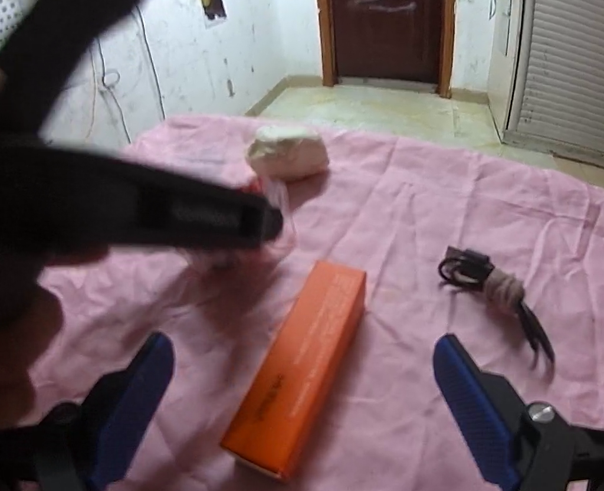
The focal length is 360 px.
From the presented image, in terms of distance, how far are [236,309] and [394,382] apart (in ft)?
0.272

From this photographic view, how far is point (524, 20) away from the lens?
4.085 feet

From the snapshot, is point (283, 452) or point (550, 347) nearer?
point (283, 452)

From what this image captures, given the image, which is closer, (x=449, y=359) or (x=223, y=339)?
(x=449, y=359)

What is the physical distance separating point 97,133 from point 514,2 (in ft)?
6.385

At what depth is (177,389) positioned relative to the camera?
0.145 m

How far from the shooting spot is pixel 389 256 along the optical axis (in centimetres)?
19.4

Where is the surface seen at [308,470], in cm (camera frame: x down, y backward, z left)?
(8.4, -11.7, -0.2)

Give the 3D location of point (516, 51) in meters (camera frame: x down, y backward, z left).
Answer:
(-0.963, -1.376, -1.063)

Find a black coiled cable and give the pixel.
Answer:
[491, 287]

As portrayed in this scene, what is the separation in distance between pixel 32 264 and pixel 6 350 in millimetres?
39

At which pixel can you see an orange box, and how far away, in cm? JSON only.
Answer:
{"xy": [302, 376], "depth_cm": 12.4}

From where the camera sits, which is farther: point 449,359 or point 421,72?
point 421,72

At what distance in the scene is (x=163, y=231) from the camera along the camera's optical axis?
0.276ft

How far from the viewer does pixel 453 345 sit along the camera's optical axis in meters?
0.101

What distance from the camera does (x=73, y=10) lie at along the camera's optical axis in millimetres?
61

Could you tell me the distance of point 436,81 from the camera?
2.247 meters

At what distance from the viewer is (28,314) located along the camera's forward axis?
0.281 ft

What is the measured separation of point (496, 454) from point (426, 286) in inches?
4.55
